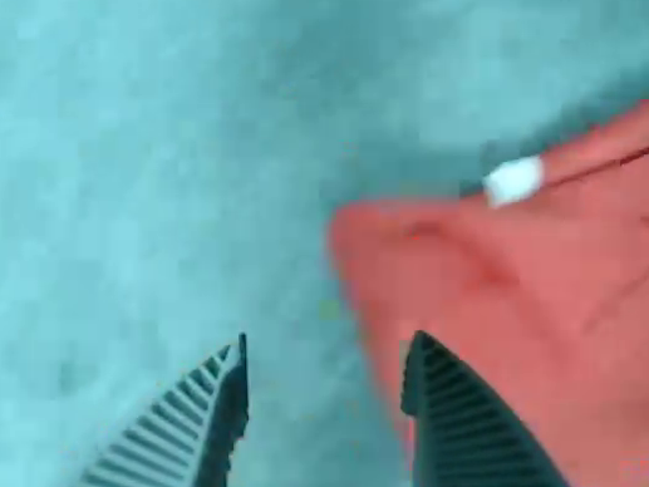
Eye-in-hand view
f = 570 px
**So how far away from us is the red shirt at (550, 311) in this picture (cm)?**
Around 21.9 cm.

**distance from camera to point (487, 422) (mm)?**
Close to 99 mm.

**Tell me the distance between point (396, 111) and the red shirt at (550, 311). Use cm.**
Just about 9.4 cm.

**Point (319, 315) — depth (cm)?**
Its depth is about 22.2 cm.

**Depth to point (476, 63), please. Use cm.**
It's about 20.2 cm away.

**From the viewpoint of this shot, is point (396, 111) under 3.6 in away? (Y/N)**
N

